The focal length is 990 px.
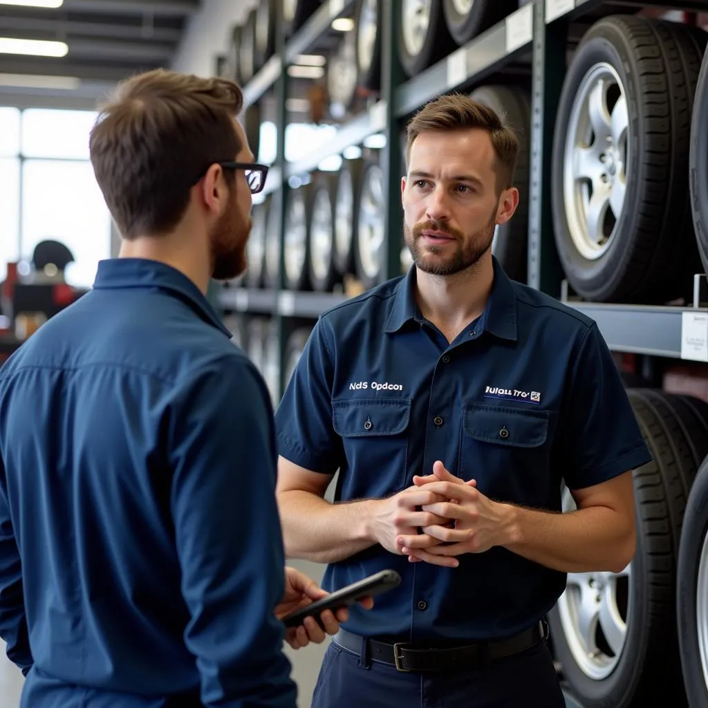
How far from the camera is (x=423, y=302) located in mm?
1883

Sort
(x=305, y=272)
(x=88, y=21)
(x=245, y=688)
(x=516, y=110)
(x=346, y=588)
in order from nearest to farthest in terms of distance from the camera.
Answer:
(x=245, y=688) → (x=346, y=588) → (x=516, y=110) → (x=305, y=272) → (x=88, y=21)

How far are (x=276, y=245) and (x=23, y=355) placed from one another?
5232 mm

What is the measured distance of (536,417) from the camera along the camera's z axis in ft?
5.65

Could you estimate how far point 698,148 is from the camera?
79.5 inches

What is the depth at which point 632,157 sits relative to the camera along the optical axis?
2.30 metres

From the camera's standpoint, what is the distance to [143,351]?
1151mm

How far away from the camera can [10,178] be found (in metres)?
16.5

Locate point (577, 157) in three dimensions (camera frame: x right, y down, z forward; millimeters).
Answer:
(598, -526, 2641)

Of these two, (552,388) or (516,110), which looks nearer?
(552,388)

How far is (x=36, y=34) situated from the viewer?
12969 millimetres

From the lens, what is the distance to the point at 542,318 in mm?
1808

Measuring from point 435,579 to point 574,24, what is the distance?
2.02 m

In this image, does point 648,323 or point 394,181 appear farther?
point 394,181

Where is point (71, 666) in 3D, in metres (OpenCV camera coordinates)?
(-0.35, 0.38, 1.21)

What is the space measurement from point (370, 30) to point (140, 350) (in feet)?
12.5

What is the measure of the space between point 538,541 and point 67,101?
52.9ft

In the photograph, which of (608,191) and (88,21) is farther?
(88,21)

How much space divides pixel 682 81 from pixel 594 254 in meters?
0.48

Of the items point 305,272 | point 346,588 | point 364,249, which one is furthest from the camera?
point 305,272

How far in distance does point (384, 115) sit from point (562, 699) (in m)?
2.81

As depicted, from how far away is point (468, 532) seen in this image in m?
1.57

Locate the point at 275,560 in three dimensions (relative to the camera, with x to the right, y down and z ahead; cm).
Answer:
(-9, 24, 115)
